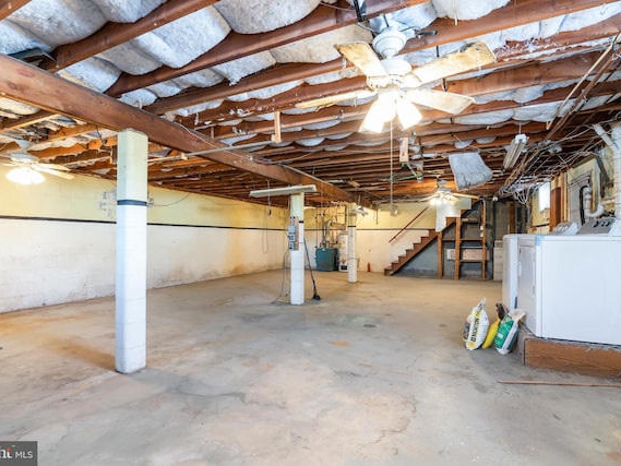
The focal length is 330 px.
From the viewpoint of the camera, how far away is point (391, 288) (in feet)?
25.3

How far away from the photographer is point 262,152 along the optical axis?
4497mm

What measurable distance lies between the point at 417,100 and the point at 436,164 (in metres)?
3.47

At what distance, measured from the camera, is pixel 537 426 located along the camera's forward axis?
2105 mm

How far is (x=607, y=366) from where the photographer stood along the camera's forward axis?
2793mm

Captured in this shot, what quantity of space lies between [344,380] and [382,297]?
3978mm

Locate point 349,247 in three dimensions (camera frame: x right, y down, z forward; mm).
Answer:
(1043, 373, 8803)

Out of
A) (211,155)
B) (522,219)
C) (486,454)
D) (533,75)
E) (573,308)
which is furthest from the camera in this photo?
(522,219)

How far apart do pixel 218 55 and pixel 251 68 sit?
327mm

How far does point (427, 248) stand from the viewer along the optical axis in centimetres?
1020

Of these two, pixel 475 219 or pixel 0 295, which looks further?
pixel 475 219

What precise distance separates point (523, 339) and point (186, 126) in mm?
3950

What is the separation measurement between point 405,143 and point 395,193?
17.1 ft

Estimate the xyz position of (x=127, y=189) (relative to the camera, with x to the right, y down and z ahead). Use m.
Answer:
(-1.62, -0.39, 2.93)

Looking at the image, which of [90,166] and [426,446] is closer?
[426,446]

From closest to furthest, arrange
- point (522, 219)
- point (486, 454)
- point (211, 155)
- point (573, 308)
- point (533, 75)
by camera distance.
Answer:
point (486, 454), point (533, 75), point (573, 308), point (211, 155), point (522, 219)

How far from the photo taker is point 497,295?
6.81 meters

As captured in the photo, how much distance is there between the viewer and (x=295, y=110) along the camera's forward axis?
315 centimetres

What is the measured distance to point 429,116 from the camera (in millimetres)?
3039

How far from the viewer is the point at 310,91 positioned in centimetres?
263

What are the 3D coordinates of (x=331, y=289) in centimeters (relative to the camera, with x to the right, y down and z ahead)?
(47, 127, 748)

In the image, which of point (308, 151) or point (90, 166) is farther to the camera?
point (90, 166)

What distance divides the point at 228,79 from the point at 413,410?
8.99 ft
